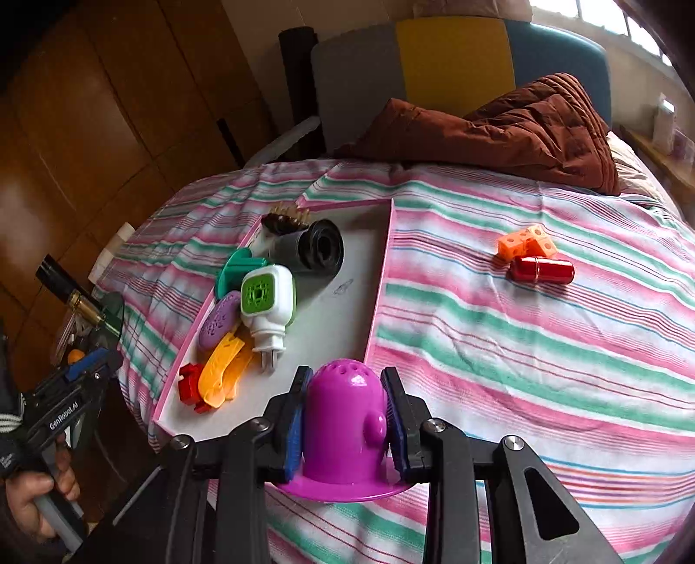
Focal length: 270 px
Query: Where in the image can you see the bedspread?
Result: (521,368)
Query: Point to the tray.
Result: (382,269)
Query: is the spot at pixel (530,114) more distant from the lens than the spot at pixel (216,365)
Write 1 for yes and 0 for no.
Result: 1
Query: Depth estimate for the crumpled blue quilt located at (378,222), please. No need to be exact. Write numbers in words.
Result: Not in the image.
